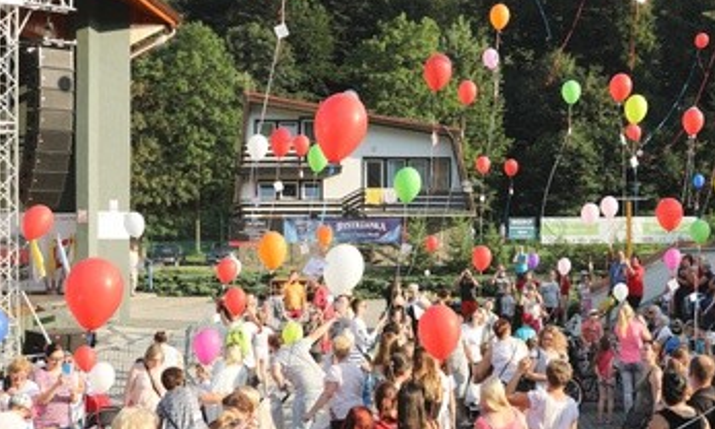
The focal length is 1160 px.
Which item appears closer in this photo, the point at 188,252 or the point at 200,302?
the point at 200,302

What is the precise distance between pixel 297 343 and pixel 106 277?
2544 mm

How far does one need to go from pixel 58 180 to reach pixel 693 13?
43.9 metres

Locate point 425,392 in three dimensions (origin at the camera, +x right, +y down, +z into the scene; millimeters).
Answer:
(415, 1080, 7078)

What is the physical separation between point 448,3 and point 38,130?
48357 mm

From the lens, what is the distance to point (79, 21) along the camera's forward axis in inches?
951

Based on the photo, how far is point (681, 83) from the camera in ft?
189

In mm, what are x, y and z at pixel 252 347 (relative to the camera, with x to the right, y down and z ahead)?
(-1023, 1300, 11576)

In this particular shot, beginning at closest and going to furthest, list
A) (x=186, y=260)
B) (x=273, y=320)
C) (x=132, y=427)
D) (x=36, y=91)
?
(x=132, y=427) < (x=273, y=320) < (x=36, y=91) < (x=186, y=260)

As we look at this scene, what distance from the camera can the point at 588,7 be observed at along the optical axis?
57.6m

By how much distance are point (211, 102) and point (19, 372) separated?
4972 cm

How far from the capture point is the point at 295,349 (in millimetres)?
10378

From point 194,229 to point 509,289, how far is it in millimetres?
39515

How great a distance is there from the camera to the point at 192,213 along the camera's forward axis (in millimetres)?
57682

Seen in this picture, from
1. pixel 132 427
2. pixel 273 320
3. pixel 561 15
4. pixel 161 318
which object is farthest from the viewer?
pixel 561 15

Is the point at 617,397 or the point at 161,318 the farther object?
the point at 161,318

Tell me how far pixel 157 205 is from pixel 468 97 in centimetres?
3994

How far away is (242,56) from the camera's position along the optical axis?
63.8m

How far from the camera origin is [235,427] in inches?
237

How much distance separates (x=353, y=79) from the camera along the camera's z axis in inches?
2464

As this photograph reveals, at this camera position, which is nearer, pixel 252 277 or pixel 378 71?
pixel 252 277

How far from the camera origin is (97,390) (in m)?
9.59

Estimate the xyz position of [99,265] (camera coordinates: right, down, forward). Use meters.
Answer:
(-1.80, 0.35, 8.34)
